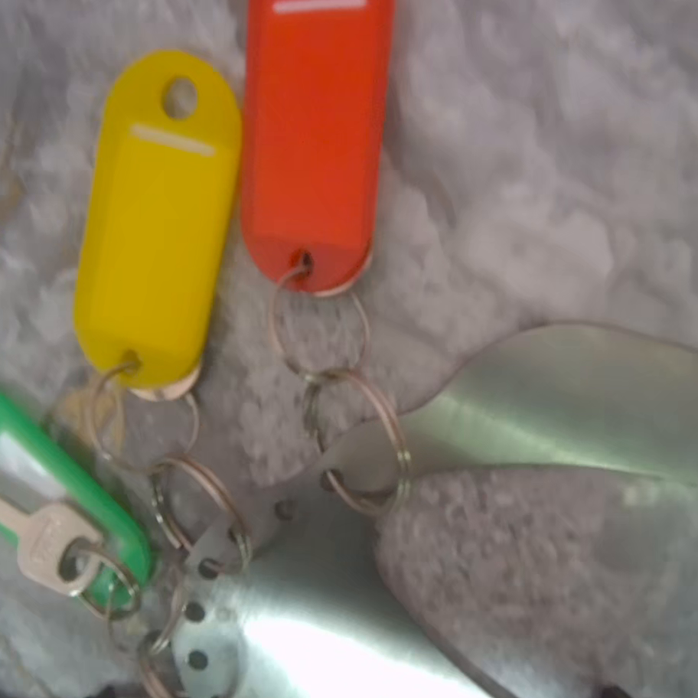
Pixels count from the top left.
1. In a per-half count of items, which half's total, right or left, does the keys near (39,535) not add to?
right
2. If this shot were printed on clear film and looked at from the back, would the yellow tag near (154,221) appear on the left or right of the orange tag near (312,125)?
right
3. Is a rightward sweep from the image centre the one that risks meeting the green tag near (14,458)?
no
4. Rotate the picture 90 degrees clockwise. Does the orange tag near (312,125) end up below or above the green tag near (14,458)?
below
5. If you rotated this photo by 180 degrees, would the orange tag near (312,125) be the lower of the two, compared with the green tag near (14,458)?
yes
